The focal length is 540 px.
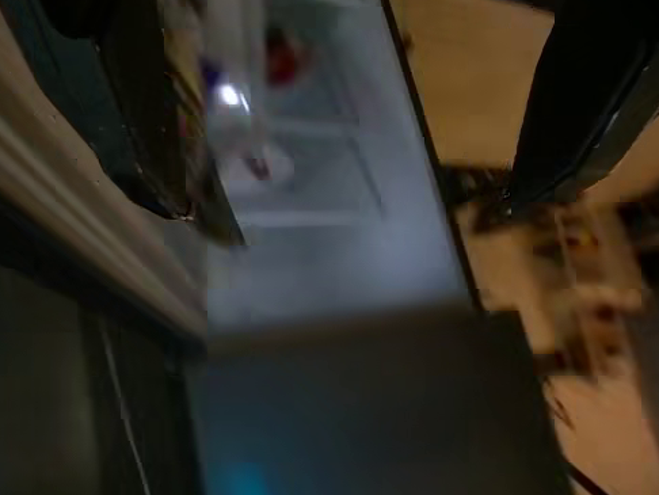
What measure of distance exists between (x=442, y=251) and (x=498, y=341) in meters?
0.166

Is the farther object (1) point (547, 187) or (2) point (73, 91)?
(1) point (547, 187)

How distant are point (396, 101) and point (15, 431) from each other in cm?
80.5

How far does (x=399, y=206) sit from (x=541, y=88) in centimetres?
85.1

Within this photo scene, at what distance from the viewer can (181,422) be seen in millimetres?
562

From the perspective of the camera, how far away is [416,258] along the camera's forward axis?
3.031 ft

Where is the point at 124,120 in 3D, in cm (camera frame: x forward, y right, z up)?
(7.7, -3.0, 1.8)

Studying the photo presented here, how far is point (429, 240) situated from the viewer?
2.985 feet

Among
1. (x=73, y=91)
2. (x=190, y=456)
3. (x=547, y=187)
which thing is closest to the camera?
(x=73, y=91)

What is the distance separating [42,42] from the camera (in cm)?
6.6

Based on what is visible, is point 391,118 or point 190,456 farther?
point 391,118

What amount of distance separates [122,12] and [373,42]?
942mm

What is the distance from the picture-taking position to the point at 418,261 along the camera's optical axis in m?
0.922

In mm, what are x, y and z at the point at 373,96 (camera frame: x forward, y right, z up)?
(959, 75, 261)

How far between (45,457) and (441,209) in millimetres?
735

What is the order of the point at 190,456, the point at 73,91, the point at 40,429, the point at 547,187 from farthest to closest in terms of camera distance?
1. the point at 40,429
2. the point at 190,456
3. the point at 547,187
4. the point at 73,91

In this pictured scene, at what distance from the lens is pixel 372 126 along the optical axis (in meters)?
0.967

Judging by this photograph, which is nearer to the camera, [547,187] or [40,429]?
[547,187]

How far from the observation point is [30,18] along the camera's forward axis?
6.4cm

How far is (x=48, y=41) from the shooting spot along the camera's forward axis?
0.066 meters

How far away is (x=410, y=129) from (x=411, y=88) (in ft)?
0.234

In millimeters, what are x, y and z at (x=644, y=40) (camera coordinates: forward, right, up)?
(73, 40, 27)

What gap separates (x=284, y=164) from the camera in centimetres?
94.8
